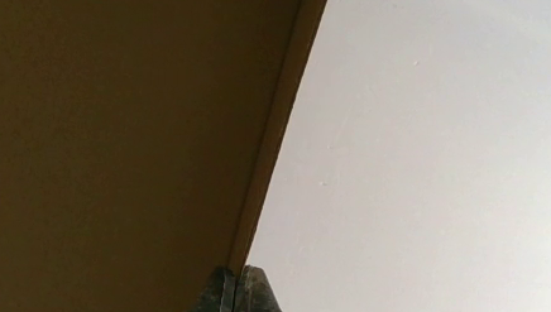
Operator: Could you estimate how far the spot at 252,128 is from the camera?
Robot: Roughly 18.3 cm.
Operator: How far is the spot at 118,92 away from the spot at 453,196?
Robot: Roughly 50.9 cm in a straight line.
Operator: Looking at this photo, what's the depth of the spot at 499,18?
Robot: Depth: 60.8 cm.
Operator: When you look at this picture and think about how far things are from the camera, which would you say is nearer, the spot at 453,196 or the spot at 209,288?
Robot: The spot at 209,288 is closest.
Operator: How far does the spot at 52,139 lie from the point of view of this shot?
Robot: The spot at 52,139 sits about 18.3 cm away.
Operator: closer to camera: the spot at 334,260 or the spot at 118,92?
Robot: The spot at 118,92 is closer to the camera.
